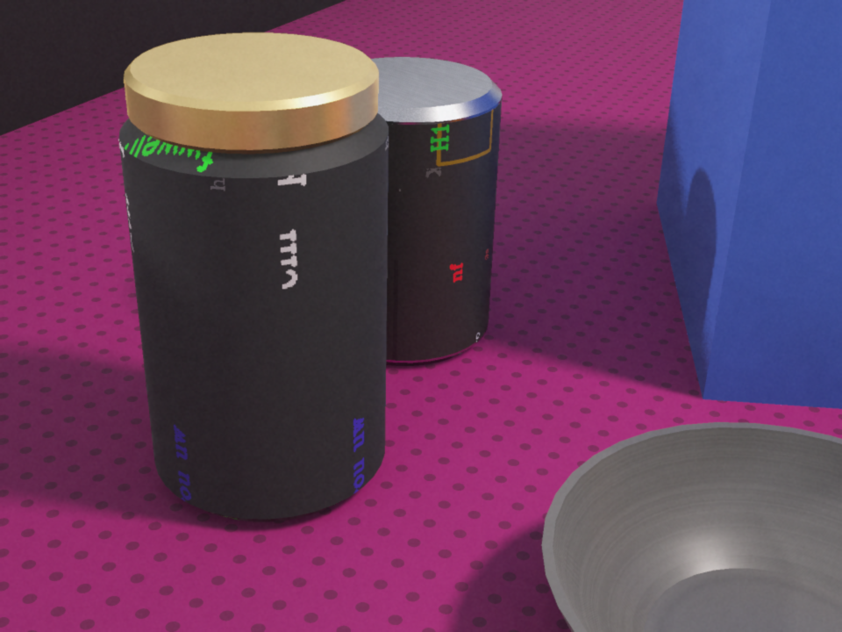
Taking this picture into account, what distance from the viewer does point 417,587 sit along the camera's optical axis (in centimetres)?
34.8

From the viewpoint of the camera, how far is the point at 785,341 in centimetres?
43.1

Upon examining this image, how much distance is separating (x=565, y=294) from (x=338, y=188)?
0.222 m

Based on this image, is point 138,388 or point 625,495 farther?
point 138,388

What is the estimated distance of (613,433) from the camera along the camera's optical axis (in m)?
0.424

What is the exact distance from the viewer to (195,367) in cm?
34.2

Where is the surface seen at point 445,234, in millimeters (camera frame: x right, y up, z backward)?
(9, 31, -434)

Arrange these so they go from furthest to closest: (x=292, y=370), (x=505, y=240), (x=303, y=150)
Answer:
(x=505, y=240) > (x=292, y=370) > (x=303, y=150)

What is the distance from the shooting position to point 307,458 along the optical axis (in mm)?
358

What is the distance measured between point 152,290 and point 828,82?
0.235m

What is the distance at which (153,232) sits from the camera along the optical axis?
0.327 m

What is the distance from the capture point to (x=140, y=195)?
32.6cm

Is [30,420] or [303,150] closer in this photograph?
[303,150]

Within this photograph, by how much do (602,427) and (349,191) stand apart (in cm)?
15.7

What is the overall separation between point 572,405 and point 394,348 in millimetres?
75

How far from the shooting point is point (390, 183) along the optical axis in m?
0.420

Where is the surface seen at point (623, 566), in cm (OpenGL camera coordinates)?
(6.1, -7.6, -34.0)

